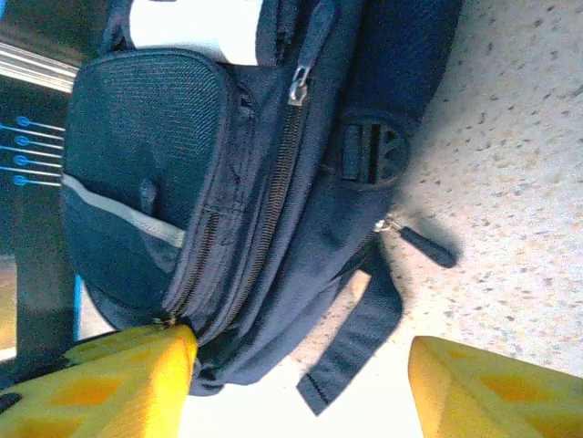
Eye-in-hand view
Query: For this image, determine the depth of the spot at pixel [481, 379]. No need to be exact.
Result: I'd estimate 7 centimetres.
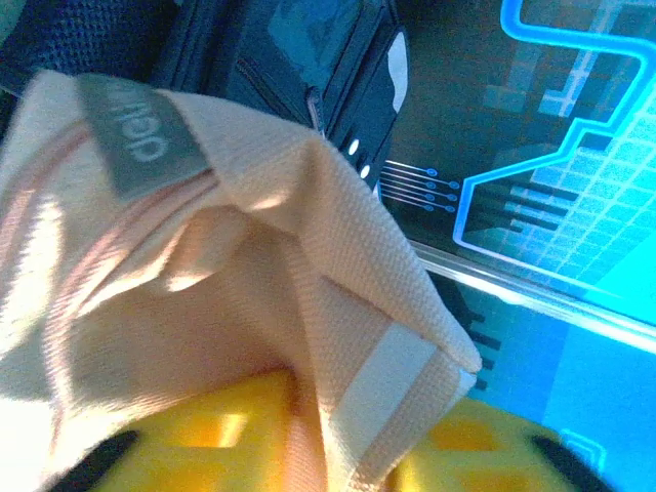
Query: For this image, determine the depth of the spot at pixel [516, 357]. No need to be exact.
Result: I'd estimate 78 centimetres.
